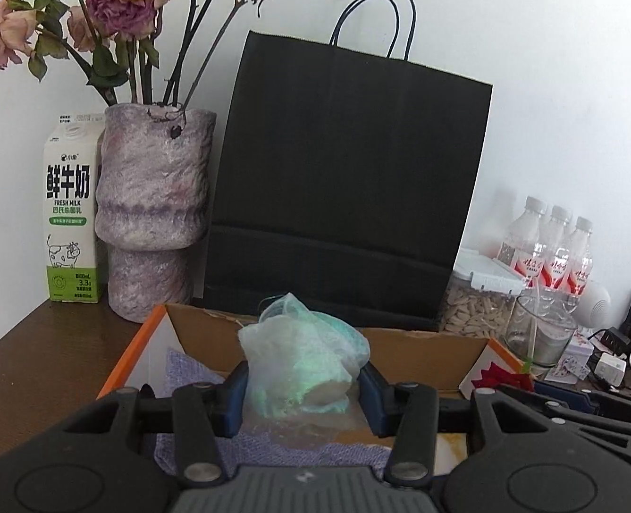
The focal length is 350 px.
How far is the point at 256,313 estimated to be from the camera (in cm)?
36.3

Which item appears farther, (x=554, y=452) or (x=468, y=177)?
(x=468, y=177)

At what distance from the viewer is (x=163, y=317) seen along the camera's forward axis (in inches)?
10.68

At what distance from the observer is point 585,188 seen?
451 mm

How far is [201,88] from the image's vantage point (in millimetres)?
386

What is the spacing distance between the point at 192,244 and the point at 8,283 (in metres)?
0.432

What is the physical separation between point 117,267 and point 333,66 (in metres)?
0.313

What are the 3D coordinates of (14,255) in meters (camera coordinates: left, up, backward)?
(0.511, 0.014, -0.438)

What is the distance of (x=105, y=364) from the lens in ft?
0.932

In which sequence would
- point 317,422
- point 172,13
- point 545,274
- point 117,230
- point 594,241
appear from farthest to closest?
point 594,241 → point 545,274 → point 172,13 → point 117,230 → point 317,422

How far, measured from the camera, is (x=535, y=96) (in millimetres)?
408

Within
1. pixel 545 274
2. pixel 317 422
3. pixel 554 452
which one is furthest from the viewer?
pixel 545 274

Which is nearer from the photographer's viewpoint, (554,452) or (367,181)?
(554,452)

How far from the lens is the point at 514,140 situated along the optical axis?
16.92 inches

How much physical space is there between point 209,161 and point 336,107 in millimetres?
159

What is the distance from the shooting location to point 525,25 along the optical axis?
0.373 meters

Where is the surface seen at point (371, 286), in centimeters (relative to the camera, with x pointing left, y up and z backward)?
(-5.8, -3.1, -36.3)

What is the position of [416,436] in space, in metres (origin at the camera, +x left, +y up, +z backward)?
(-0.023, -0.040, -0.070)

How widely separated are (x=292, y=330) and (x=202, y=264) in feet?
0.957

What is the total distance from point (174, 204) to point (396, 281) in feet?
0.782

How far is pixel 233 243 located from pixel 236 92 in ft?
0.489

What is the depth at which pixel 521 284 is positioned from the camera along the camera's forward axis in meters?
0.365

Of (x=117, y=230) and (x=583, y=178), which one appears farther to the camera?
(x=583, y=178)
